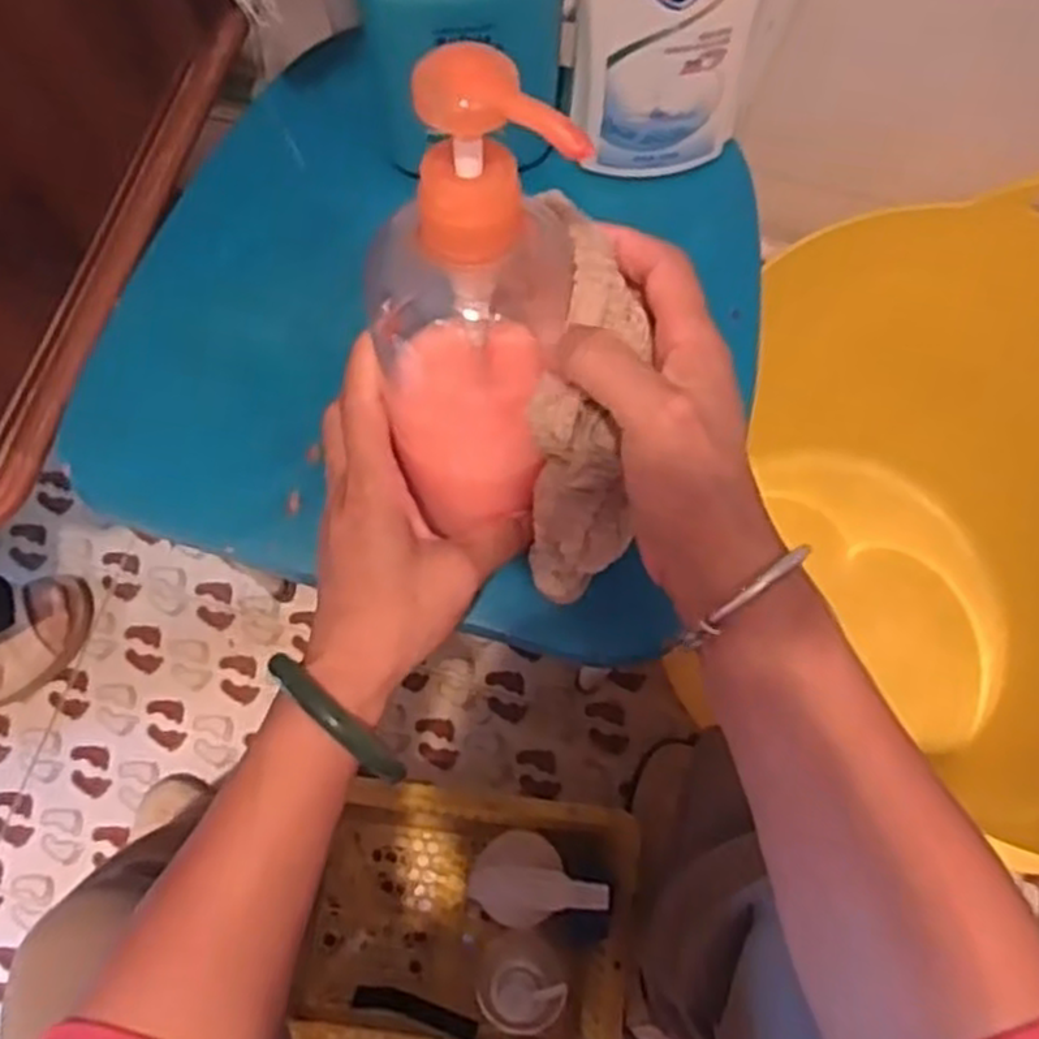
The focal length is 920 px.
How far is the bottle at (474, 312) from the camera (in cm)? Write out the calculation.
Endpoints: (512, 62), (424, 518)
Real size ≈ 18.2 cm
Size in the image = √((512 - 424)² + (518 - 62)²) = 464 px
Depth = focal length × real size / size in the image = 920 × 18.2 / 464 = 36.1 cm
